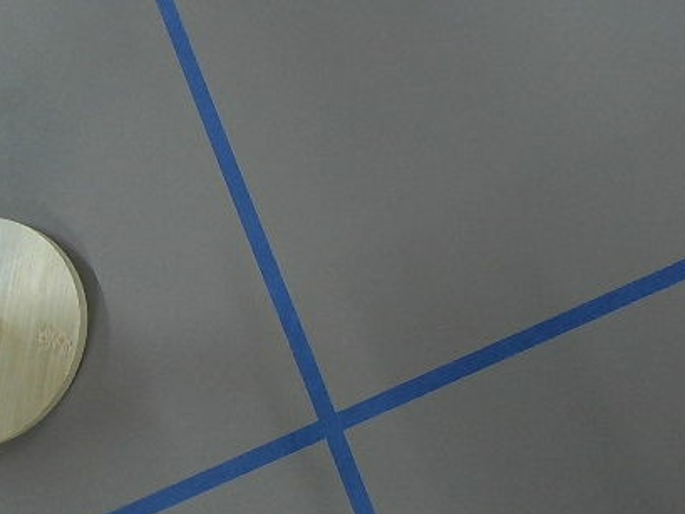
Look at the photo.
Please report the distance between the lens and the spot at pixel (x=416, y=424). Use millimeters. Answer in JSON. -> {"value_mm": 417}
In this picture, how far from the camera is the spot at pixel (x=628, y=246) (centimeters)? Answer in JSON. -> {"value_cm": 41.2}
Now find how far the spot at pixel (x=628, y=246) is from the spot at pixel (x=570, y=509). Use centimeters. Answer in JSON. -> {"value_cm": 14.0}
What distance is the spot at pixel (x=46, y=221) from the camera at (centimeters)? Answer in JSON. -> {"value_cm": 46.5}
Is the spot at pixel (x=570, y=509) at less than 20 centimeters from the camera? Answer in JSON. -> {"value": false}
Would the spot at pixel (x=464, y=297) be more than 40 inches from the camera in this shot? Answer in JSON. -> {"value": false}
